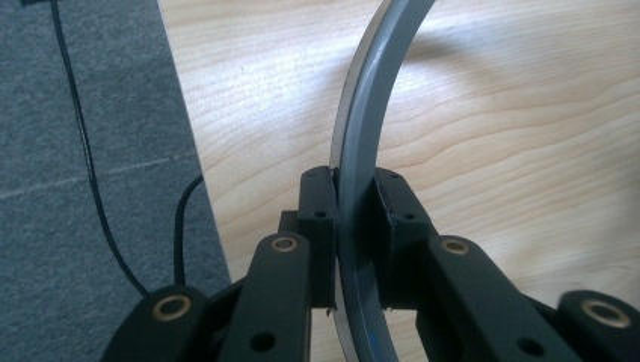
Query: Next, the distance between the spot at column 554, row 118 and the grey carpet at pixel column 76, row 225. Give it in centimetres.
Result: 90
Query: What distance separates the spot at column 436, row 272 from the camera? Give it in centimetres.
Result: 7
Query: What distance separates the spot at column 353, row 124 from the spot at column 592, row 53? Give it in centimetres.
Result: 23
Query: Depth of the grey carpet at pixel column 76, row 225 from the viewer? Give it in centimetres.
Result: 74
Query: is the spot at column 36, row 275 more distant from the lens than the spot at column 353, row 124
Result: yes
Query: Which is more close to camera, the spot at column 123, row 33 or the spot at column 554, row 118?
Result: spot at column 554, row 118
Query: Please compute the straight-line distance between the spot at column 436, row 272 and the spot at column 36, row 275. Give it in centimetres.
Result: 96
